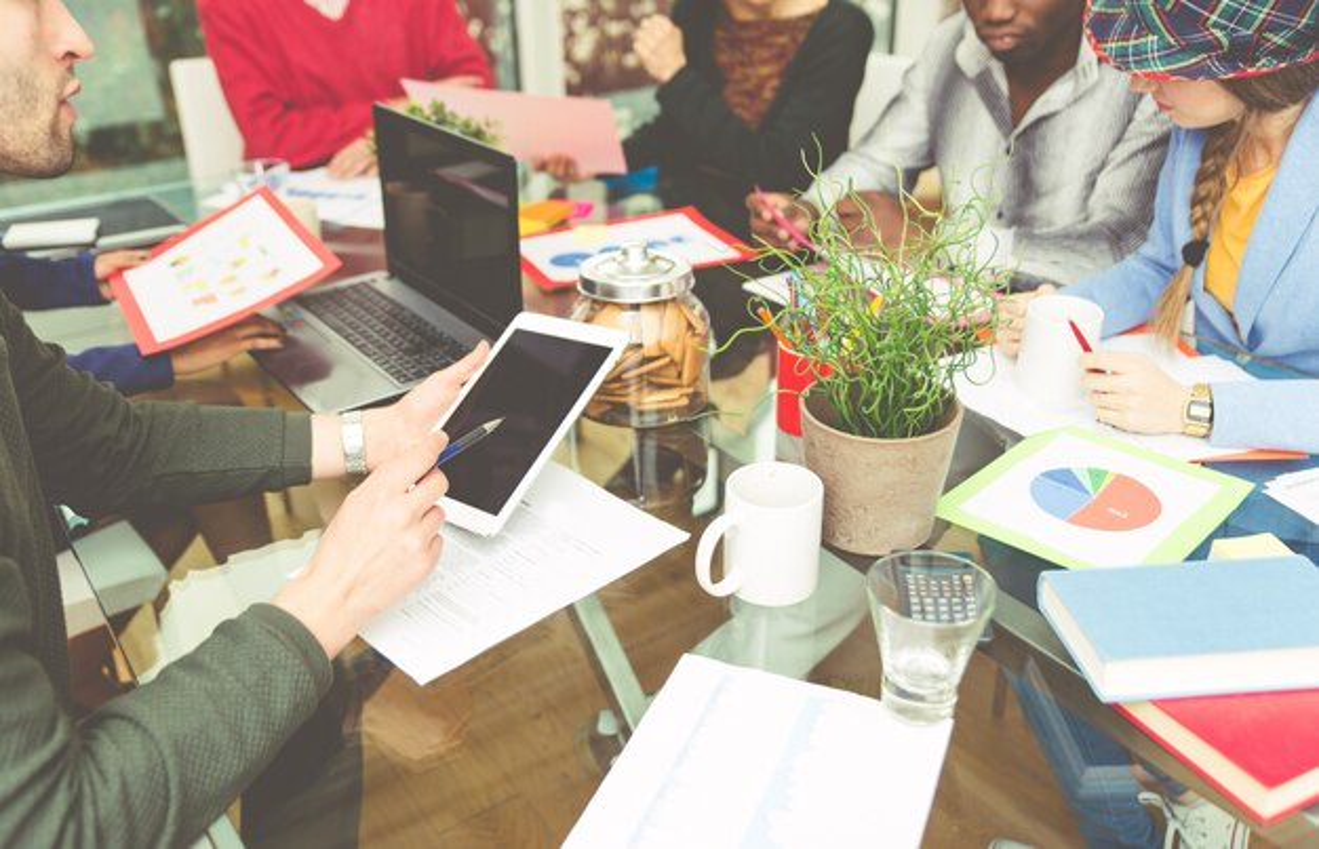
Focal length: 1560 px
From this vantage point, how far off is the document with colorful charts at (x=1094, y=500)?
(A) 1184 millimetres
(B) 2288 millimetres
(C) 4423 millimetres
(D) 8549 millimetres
(A)

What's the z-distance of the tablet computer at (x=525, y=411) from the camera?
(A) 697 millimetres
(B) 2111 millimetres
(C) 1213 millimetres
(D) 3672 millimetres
(C)

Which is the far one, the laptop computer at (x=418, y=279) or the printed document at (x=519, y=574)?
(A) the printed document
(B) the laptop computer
(B)

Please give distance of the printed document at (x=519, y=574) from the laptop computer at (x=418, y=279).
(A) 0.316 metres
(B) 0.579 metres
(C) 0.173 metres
(B)

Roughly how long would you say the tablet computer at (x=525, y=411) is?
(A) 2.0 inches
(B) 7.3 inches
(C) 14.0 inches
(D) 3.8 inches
(B)

